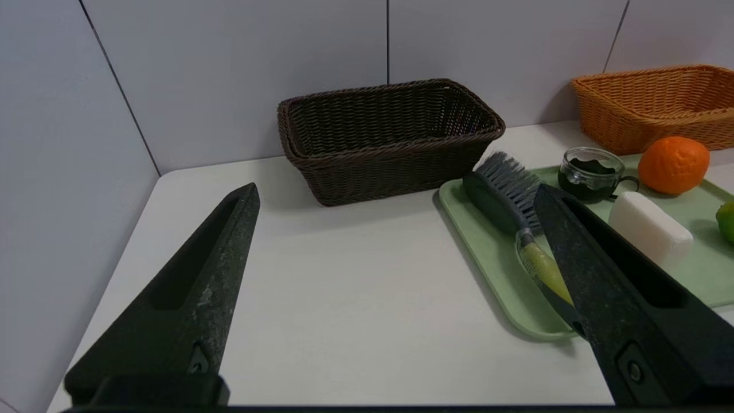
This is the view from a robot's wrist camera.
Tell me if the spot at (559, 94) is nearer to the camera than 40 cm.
no

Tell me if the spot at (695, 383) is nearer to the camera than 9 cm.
yes

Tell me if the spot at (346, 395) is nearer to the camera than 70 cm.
yes

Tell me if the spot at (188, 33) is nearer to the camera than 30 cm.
no

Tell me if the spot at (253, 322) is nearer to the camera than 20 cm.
no

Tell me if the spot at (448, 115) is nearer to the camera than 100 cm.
yes

